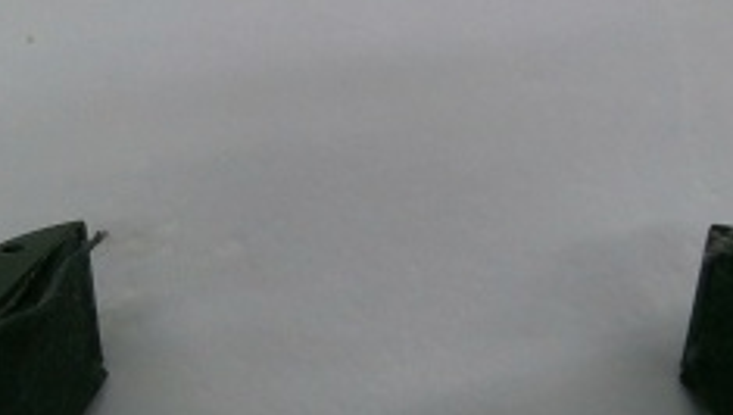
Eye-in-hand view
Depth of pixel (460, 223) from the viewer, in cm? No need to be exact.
11 cm.
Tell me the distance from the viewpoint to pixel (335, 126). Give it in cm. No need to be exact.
12 cm.
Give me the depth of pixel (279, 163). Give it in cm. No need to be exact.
12 cm.
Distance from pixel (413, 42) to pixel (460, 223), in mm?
40 mm.
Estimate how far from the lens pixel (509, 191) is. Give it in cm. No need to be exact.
12 cm.
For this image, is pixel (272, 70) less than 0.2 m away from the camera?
Yes.
